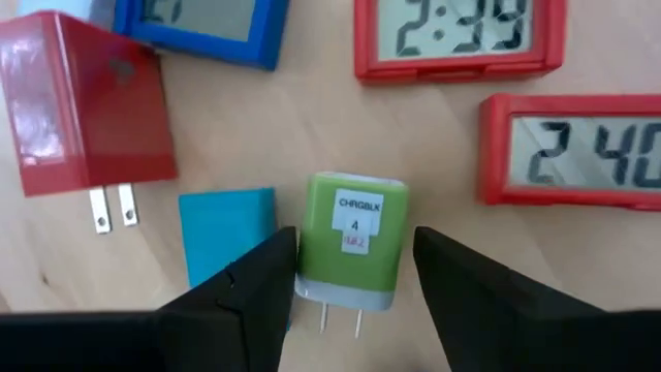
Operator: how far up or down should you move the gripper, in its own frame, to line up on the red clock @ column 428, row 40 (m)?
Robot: up by 0.061 m
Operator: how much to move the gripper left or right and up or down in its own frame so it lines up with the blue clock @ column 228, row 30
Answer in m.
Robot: left by 0.047 m and up by 0.065 m
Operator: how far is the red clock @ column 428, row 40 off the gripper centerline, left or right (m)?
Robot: right by 0.020 m
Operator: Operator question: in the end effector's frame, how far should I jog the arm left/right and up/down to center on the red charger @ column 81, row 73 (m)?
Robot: left by 0.085 m and up by 0.051 m
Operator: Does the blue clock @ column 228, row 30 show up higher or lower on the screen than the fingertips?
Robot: higher
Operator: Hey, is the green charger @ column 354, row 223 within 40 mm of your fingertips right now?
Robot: yes
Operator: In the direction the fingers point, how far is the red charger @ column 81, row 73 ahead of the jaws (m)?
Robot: approximately 0.010 m
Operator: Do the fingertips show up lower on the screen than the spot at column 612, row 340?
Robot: no
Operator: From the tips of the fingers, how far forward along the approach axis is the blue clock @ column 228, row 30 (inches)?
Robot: approximately 1.4 in
